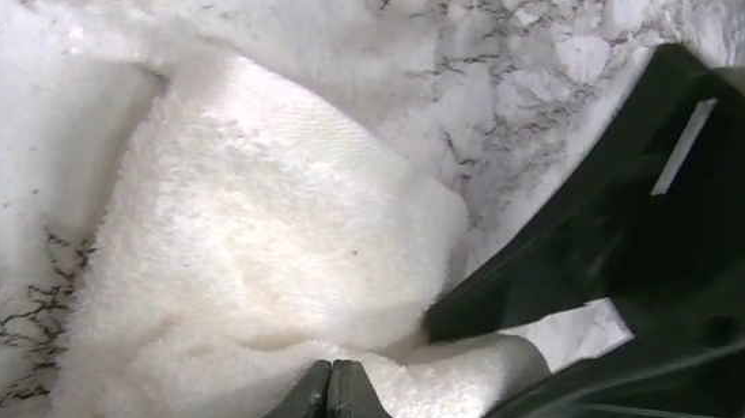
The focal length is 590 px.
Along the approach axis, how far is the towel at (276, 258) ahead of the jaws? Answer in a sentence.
The towel at (276, 258) is 0.029 meters ahead.

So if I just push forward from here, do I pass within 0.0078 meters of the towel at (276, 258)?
No.

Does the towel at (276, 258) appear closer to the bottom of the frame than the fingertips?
No.

